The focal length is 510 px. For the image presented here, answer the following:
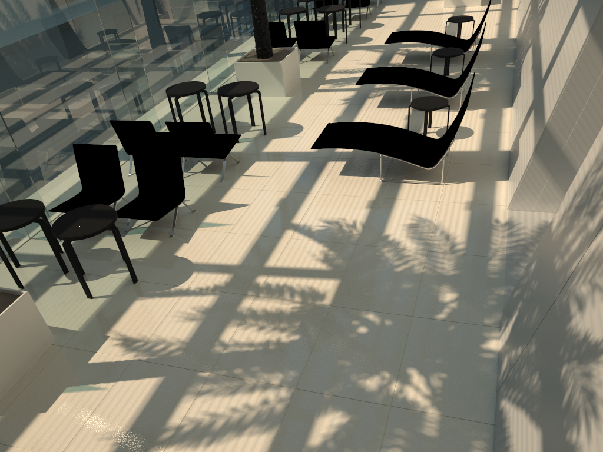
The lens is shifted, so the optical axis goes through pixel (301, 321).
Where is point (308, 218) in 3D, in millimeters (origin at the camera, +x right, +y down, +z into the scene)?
(94, -1312, 6545)

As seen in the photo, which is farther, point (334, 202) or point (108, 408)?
point (334, 202)

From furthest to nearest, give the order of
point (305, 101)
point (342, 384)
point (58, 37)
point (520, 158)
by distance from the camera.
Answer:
1. point (305, 101)
2. point (58, 37)
3. point (520, 158)
4. point (342, 384)

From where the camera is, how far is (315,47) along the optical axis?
11551mm

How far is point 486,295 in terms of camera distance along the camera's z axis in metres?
5.10

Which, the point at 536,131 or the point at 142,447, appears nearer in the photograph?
the point at 142,447

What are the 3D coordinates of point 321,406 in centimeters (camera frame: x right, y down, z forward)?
(17, 71, 425)

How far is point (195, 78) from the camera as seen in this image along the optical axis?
10.1 metres

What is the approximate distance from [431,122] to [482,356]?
516cm

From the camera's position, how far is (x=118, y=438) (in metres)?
4.20

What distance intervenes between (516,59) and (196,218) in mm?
7604

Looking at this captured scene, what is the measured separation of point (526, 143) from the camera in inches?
248

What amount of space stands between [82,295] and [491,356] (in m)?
4.36

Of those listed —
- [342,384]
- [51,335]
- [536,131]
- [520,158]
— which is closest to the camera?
[342,384]

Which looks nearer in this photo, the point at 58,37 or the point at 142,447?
the point at 142,447

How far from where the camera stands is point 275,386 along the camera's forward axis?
447 cm

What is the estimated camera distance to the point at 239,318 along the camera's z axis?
5.20 m

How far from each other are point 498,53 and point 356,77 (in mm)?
3130

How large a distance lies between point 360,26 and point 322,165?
8.30 m

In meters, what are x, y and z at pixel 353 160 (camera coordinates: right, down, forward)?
(0.78, -2.40, 7.68)

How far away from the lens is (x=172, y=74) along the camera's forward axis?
9.38m

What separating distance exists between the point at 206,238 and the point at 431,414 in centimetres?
368

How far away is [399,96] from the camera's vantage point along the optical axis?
377 inches
